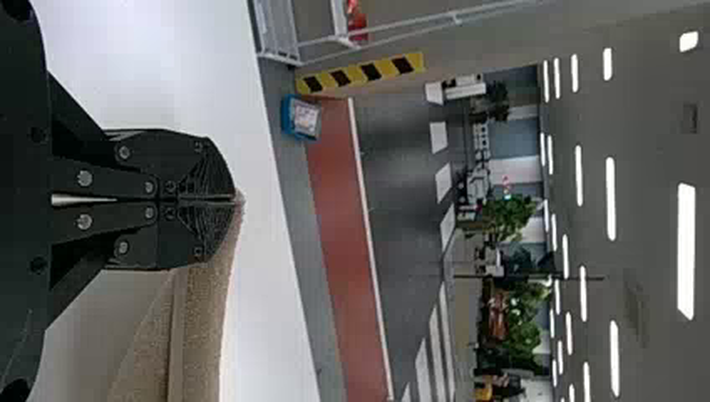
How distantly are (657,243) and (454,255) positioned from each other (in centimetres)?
396.1

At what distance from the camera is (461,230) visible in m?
8.726

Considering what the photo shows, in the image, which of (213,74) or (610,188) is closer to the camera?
(213,74)

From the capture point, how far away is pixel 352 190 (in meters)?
3.017

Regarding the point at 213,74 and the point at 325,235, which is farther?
the point at 325,235

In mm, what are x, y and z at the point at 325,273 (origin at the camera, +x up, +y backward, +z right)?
(-503, -2457, -199)

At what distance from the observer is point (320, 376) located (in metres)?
2.285

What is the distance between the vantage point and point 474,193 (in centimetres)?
928.5

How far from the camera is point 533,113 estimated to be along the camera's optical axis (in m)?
12.953

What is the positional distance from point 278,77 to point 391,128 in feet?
7.575

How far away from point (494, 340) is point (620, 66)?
806.3 centimetres

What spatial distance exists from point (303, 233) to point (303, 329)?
159.1cm

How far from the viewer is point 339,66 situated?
6.902 feet

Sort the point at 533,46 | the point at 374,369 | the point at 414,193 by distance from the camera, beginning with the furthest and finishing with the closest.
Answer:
the point at 414,193
the point at 374,369
the point at 533,46

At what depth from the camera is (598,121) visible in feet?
19.452

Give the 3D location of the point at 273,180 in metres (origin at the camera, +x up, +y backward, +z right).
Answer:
(0.033, -0.606, -0.136)

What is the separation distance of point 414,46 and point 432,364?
15.630 ft

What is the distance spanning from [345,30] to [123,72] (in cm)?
158.1

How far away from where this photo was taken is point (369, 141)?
3.493m

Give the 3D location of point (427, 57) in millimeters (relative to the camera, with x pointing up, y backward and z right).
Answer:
(757, -1931, 388)

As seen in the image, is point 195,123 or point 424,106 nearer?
point 195,123

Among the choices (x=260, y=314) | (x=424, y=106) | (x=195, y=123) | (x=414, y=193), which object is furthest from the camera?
(x=424, y=106)

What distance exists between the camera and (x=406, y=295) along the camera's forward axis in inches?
169.49
